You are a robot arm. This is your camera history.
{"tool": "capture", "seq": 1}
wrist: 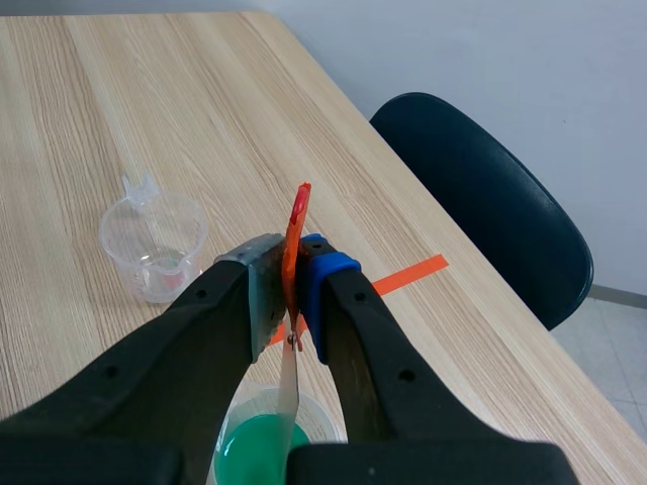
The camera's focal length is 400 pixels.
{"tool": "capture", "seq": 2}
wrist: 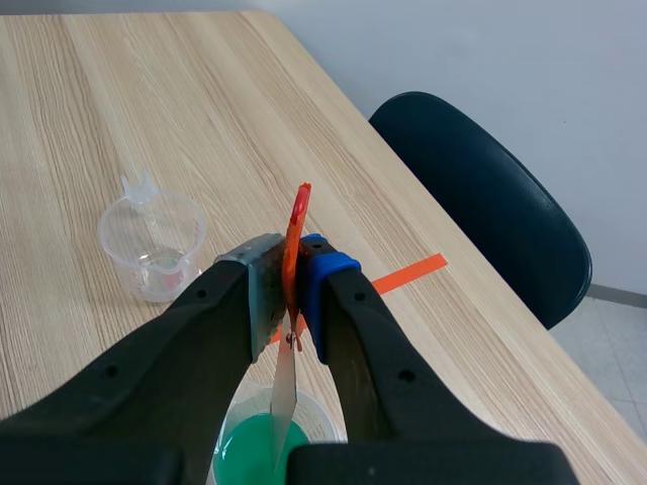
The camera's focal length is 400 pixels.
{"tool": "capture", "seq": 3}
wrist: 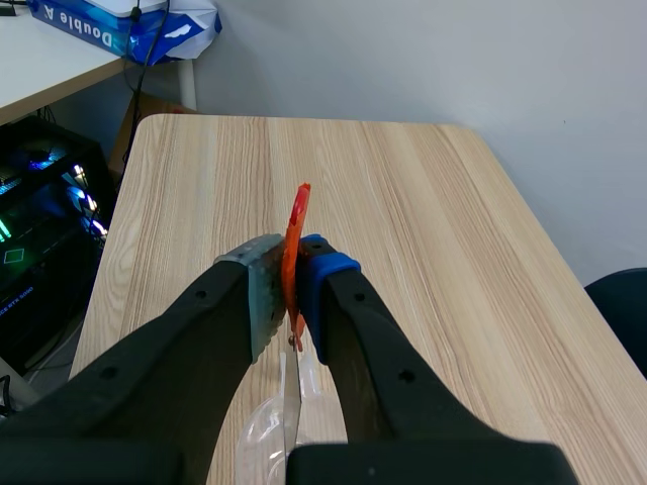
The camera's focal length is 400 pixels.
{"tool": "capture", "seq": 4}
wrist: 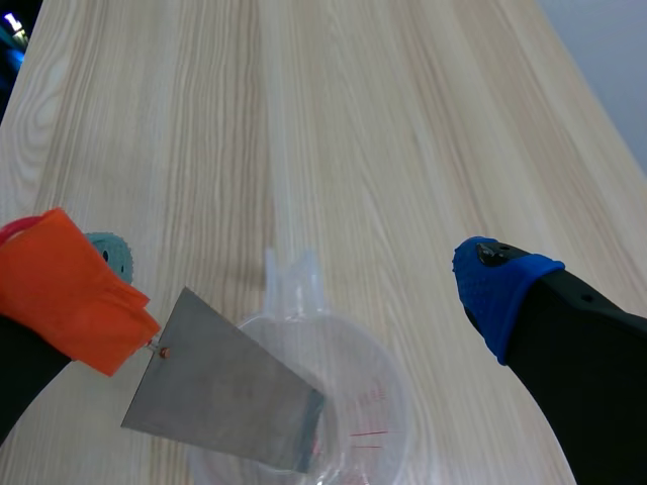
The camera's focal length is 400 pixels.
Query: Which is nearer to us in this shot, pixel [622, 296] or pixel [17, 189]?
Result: Measured from the camera, the closer of pixel [622, 296] and pixel [17, 189] is pixel [17, 189].
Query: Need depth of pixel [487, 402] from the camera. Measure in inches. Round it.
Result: The estimated depth of pixel [487, 402] from the camera is 10 inches.
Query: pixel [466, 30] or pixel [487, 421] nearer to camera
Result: Comparing pixel [466, 30] with pixel [487, 421], the nearer to the camera is pixel [487, 421].
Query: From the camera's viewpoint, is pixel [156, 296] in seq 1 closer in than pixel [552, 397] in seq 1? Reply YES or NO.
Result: YES
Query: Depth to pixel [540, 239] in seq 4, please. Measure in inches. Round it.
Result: Pixel [540, 239] in seq 4 lies at roughly 13 inches from the camera.
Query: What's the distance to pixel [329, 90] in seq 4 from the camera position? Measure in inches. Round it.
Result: Seen from the camera, pixel [329, 90] in seq 4 lies at a depth of 15 inches.
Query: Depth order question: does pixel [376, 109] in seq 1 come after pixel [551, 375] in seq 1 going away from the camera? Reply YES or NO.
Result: YES
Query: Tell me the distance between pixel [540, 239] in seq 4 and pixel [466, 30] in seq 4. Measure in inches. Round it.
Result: The estimated distance from pixel [466, 30] in seq 4 to pixel [540, 239] in seq 4 is 11 inches.
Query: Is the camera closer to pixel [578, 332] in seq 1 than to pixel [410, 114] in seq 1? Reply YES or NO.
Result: NO
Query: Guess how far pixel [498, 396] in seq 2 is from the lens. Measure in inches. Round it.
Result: The distance from the camera to pixel [498, 396] in seq 2 is 17 inches.
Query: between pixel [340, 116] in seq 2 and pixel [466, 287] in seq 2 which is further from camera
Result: Comparing pixel [340, 116] in seq 2 with pixel [466, 287] in seq 2, the object at greater depth is pixel [340, 116] in seq 2.
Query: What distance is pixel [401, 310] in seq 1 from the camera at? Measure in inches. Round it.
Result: Seen from the camera, pixel [401, 310] in seq 1 lies at a depth of 19 inches.
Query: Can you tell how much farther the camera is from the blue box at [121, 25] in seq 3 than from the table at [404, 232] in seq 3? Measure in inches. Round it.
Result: The depth of the blue box at [121, 25] in seq 3 minus the depth of the table at [404, 232] in seq 3 comes out to 6 inches.
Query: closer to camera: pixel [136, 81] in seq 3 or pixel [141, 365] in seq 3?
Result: Out of pixel [136, 81] in seq 3 and pixel [141, 365] in seq 3, closest to the camera is pixel [141, 365] in seq 3.
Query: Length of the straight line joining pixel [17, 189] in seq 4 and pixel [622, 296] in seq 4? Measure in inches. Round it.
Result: The distance from pixel [17, 189] in seq 4 to pixel [622, 296] in seq 4 is 19 inches.
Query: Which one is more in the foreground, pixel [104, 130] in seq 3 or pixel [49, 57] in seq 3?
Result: Comparing how far pixel [104, 130] in seq 3 and pixel [49, 57] in seq 3 are from the camera, the nearer is pixel [49, 57] in seq 3.
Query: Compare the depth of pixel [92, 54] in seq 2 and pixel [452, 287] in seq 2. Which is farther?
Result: Of the two, pixel [92, 54] in seq 2 and pixel [452, 287] in seq 2, the farther is pixel [92, 54] in seq 2.
